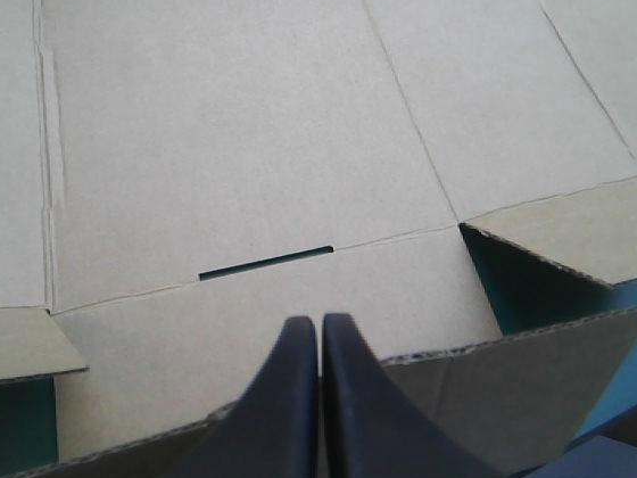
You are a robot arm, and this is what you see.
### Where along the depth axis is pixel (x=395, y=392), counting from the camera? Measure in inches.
About 3.4 inches from the camera.

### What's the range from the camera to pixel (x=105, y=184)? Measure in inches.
10.0 inches, roughly.

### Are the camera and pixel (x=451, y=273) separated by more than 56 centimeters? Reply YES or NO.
NO.

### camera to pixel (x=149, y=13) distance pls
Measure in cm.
Depth: 29.7 centimeters.

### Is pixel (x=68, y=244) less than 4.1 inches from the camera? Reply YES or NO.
NO.

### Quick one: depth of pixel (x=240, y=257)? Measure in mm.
The depth is 246 millimeters.

